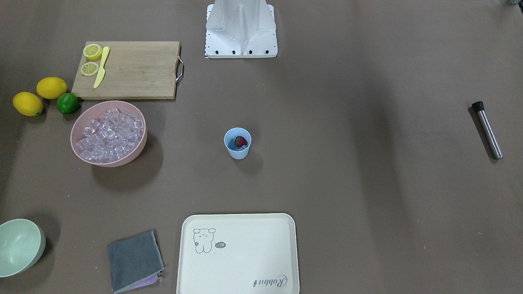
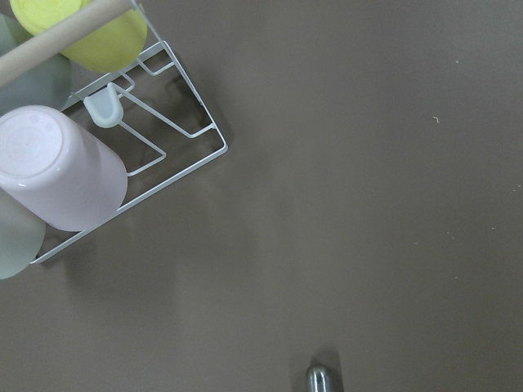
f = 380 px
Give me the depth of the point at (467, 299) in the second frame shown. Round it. 36 cm
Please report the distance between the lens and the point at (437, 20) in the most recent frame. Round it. 39 cm
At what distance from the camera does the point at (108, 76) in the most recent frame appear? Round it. 39 cm
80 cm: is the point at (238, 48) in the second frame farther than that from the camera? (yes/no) No
